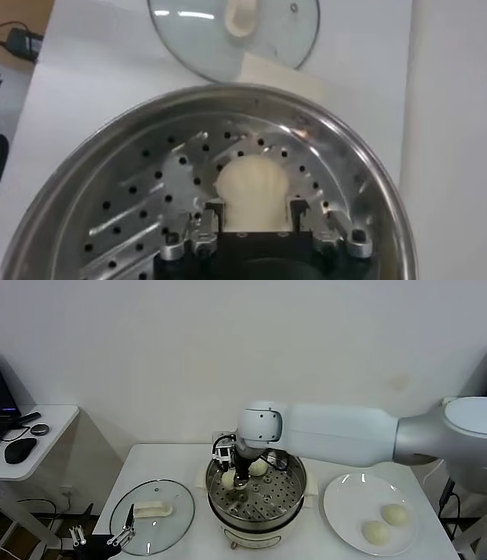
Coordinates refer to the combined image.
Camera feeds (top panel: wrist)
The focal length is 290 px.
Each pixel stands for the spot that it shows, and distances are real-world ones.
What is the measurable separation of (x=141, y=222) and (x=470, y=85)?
514mm

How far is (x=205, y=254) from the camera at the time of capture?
147 millimetres

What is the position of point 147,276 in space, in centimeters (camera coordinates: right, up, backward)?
(-8.3, -11.7, -24.4)

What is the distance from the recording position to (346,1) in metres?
0.494

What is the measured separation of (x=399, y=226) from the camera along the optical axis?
241 mm

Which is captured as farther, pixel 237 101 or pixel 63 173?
pixel 237 101

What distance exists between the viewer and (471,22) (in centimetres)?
46.7

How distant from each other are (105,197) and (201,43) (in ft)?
0.899

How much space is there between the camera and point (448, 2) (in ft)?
1.695

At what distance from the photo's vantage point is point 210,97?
0.695 feet

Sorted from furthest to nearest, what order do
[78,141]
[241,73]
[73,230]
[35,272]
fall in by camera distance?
[241,73], [78,141], [73,230], [35,272]

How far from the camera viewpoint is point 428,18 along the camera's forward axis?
0.535 meters

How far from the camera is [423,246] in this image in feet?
1.537

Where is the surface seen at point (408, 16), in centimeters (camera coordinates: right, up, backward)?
(30.5, 22.8, -52.3)

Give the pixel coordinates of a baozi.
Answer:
(249,188)

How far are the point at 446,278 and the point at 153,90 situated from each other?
51.9 centimetres

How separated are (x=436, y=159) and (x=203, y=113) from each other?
0.422 m

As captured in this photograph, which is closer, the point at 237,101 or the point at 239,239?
the point at 239,239
